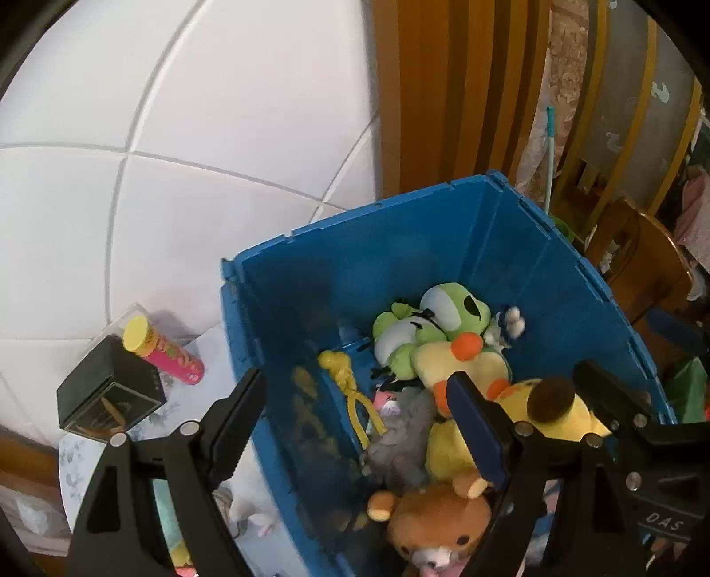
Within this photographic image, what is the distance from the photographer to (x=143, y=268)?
40.4 cm

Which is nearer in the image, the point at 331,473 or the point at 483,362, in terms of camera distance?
the point at 331,473

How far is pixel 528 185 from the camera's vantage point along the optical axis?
0.772m

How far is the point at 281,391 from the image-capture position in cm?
24.6

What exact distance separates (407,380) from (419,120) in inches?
18.11

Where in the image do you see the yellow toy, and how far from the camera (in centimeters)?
(338, 366), 45.8 centimeters

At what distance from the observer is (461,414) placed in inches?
3.76

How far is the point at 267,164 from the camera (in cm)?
43.4

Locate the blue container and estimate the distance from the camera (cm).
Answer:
[510,230], 34.6 cm

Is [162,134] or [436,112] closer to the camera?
[162,134]

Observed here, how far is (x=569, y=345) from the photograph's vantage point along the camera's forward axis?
0.293 metres

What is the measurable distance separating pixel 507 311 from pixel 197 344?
645mm

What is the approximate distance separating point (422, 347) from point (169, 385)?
567mm

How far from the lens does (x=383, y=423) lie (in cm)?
38.6

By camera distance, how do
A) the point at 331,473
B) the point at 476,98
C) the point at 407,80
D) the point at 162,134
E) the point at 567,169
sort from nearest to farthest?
the point at 331,473, the point at 162,134, the point at 407,80, the point at 476,98, the point at 567,169

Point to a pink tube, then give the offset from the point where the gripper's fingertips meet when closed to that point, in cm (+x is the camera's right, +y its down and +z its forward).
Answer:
(164, 351), offset (-35.0, 6.3, 27.7)

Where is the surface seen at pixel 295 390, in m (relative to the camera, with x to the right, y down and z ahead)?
(-0.066, 0.102, 0.287)

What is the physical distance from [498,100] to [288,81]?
0.432 m

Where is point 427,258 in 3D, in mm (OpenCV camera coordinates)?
(117, -65, 430)

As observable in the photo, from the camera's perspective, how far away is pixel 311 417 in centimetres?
29.0
